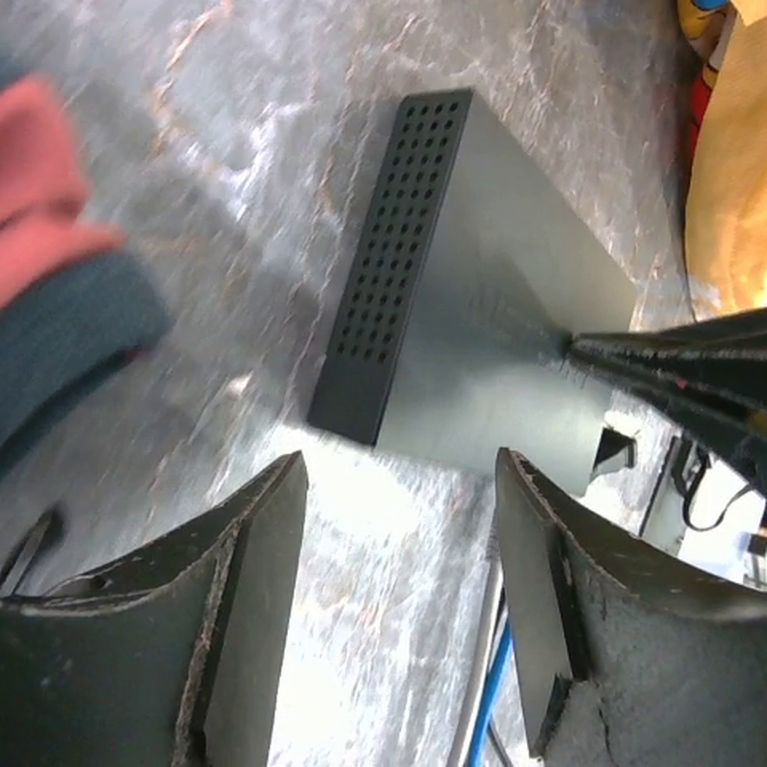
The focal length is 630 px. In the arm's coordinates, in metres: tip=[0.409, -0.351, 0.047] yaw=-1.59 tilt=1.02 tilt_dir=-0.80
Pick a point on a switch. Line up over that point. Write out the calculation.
Switch: at (484, 320)
Where the gripper would land: (334, 444)
Offset right in the picture: about 0.051 m
Offset up in the picture: about 0.028 m
Picture right, in the arm's axes = (cos(yaw), sin(yaw)) = (cos(-1.59), sin(-1.59)) = (-0.019, -1.000)
Picture up, in the arm's axes = (-sin(yaw), cos(yaw)) = (1.000, -0.019)
Move = offset right * picture right + offset up * picture up = 0.051 * (-0.019, -1.000) + 0.028 * (1.000, -0.019) = (0.027, -0.052) m
Target = tip + move = (0.409, -0.351) + (0.027, -0.052) = (0.436, -0.403) m
Length of the move = sqrt(0.027^2 + (-0.052)^2) = 0.059 m
Already lined up (within 0.02 m)? 0.059 >= 0.02, so no
